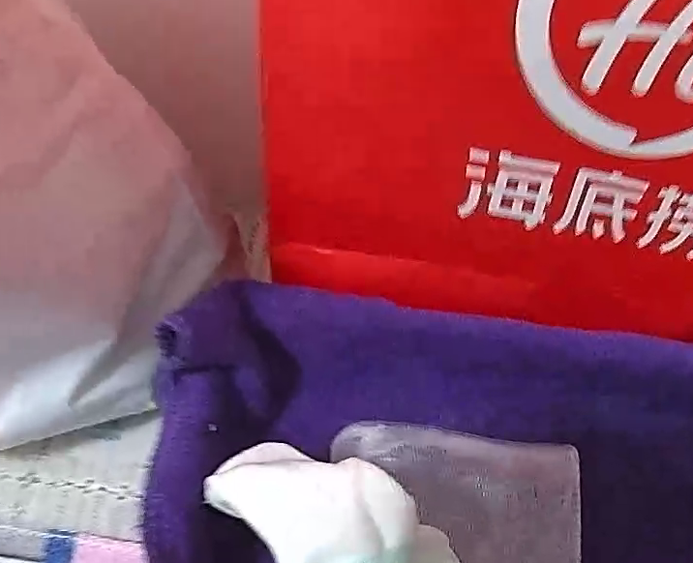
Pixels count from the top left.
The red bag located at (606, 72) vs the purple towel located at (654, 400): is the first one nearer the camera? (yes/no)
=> yes
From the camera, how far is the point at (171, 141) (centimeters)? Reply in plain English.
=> From where the picture was taken, the point at (171, 141) is about 20.4 cm away.
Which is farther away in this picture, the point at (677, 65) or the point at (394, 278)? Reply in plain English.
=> Comparing how far the point at (677, 65) and the point at (394, 278) are from the camera, the farther is the point at (394, 278).
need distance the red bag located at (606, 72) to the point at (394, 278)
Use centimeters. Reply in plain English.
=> The red bag located at (606, 72) and the point at (394, 278) sit about 10.7 cm from each other.
